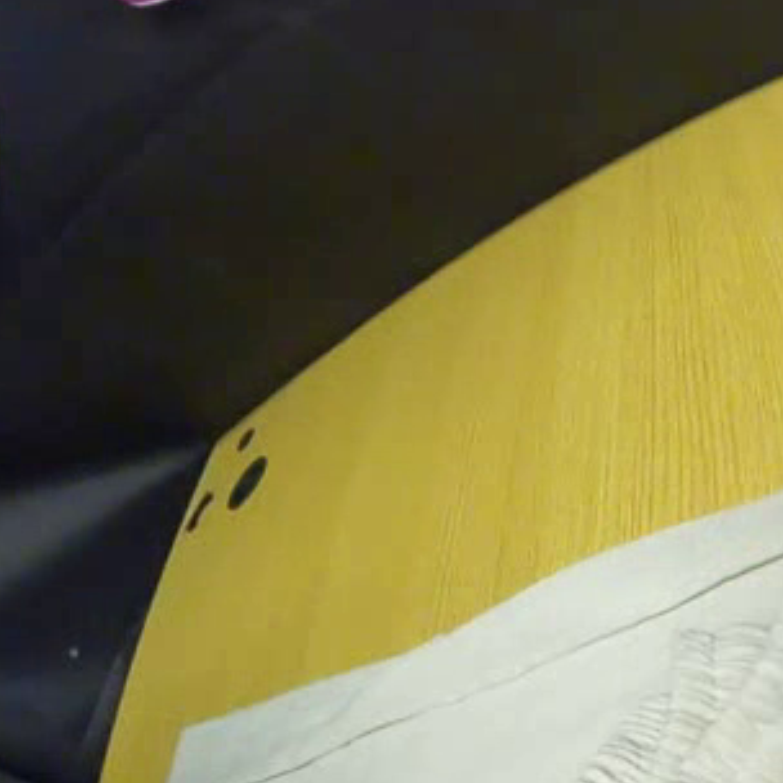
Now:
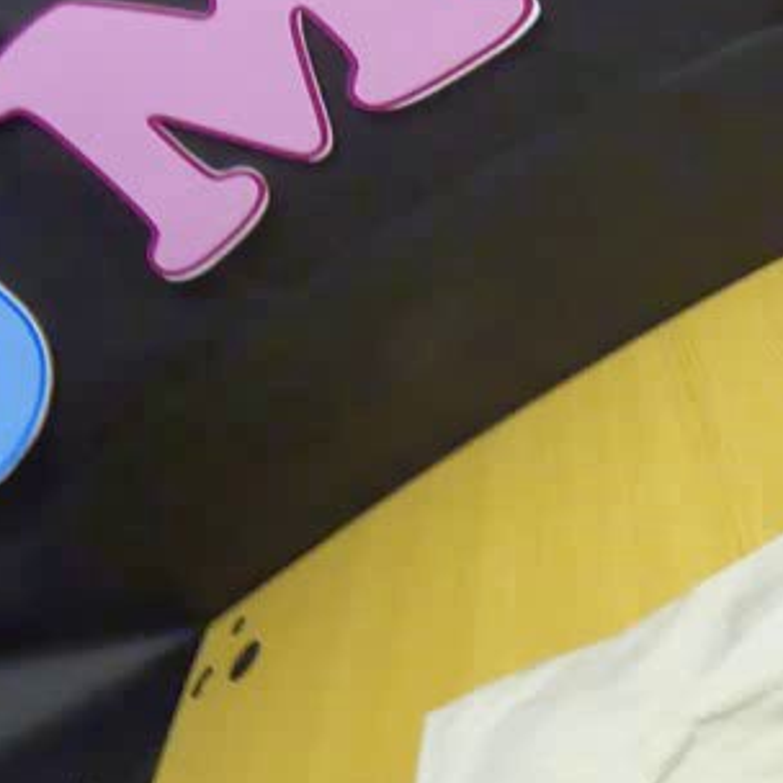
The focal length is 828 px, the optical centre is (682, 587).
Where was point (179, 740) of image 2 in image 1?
[170, 585]
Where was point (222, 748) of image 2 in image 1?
[221, 595]
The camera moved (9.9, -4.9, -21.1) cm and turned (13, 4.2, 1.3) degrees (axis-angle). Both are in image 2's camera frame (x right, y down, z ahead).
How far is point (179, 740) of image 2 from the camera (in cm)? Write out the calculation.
Match in image 1: (170, 585)
Lens distortion: too large to triangulate
Depth by eye ≈ 71.7 cm
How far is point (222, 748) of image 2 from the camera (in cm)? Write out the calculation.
Match in image 1: (221, 595)
Lens distortion: too large to triangulate
Depth by eye ≈ 65.1 cm
